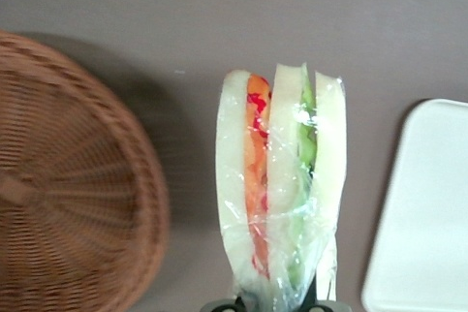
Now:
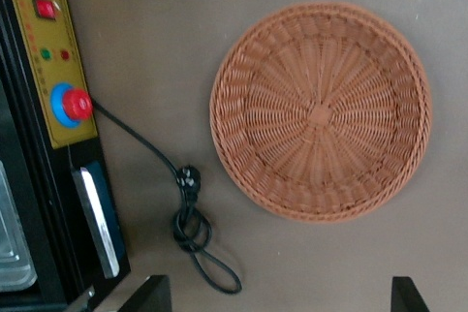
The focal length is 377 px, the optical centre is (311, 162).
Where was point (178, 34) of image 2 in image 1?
out of view
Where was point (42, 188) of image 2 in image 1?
out of view
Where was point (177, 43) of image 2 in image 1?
out of view
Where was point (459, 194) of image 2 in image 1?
hidden
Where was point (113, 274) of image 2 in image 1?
out of view
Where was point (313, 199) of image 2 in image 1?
out of view
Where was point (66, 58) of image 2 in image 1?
out of view
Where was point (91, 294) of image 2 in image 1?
out of view
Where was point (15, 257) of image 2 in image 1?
out of view
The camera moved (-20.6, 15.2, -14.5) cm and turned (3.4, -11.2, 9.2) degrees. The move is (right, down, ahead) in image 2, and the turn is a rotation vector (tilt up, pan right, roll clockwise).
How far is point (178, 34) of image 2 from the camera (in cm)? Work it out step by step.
Same point in image 1: out of view, so can't triangulate
Depth ≈ 52.7 cm
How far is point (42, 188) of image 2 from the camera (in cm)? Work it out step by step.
Same point in image 1: out of view, so can't triangulate
Depth ≈ 45.2 cm
